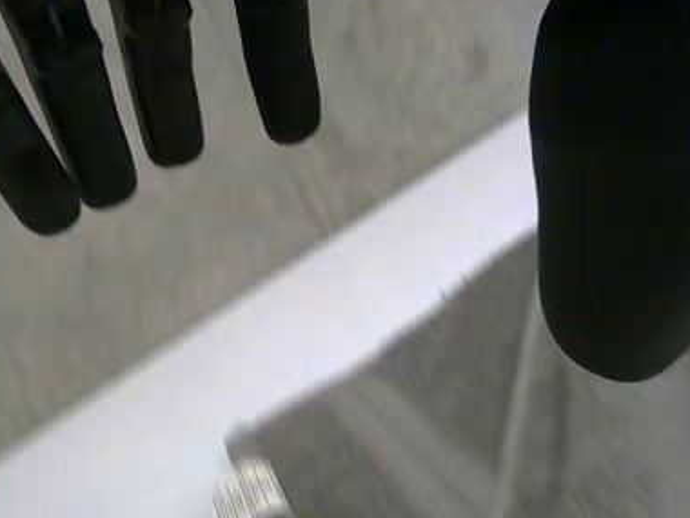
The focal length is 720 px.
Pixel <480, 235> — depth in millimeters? 550 mm.
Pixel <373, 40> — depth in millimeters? 673 mm.
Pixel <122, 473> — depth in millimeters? 449 mm.
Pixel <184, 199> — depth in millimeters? 625 mm.
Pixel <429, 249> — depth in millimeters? 560 mm.
